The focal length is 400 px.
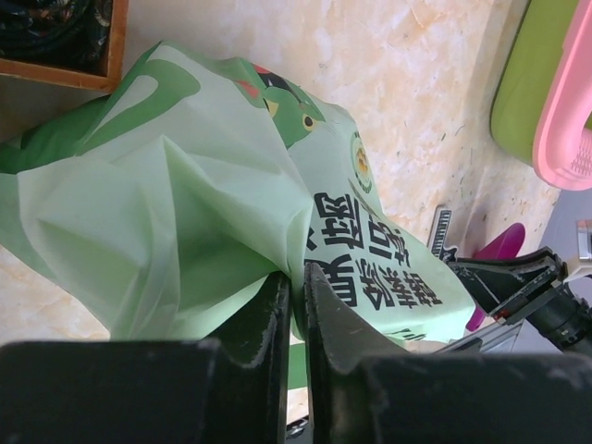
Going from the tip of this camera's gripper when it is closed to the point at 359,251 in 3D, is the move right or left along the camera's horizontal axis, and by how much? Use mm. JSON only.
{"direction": "right", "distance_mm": 27}

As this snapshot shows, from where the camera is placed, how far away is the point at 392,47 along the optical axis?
0.35m

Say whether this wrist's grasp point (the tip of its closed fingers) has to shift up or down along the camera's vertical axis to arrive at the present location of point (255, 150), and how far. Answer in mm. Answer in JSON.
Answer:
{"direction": "up", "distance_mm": 45}

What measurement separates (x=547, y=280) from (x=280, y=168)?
1.440 feet

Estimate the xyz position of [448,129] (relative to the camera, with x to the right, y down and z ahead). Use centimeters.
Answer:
(17.3, -10.6, 45.2)

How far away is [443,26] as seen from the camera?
385 mm

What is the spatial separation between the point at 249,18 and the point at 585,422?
11.22 inches

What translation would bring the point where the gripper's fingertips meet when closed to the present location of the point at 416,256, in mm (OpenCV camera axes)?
(62, -1, 57)

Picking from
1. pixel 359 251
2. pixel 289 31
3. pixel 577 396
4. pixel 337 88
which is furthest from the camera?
pixel 337 88

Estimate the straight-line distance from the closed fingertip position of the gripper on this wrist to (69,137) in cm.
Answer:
13.0

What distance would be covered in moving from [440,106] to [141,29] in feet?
1.04

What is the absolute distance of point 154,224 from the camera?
120mm

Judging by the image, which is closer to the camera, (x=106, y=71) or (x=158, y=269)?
(x=158, y=269)

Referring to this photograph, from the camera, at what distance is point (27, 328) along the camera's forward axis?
0.827 ft

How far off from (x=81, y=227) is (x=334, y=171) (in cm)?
11.9

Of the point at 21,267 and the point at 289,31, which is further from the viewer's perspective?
the point at 289,31

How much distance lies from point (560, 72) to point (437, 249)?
24.5 cm

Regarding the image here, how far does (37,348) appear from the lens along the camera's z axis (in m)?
0.03

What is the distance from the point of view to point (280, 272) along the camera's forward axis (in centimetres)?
13.3

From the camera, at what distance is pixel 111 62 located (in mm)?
185

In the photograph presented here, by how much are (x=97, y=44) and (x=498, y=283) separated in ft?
1.59

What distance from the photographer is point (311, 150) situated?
196mm

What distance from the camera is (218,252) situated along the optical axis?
0.459 feet

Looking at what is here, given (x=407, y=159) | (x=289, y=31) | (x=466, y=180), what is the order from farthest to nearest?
(x=466, y=180)
(x=407, y=159)
(x=289, y=31)

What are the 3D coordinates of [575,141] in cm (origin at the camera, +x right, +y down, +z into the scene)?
(30.1, -8.6, 42.4)

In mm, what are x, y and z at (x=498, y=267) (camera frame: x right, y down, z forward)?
(251, 57, 493)

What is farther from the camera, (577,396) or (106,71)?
(106,71)
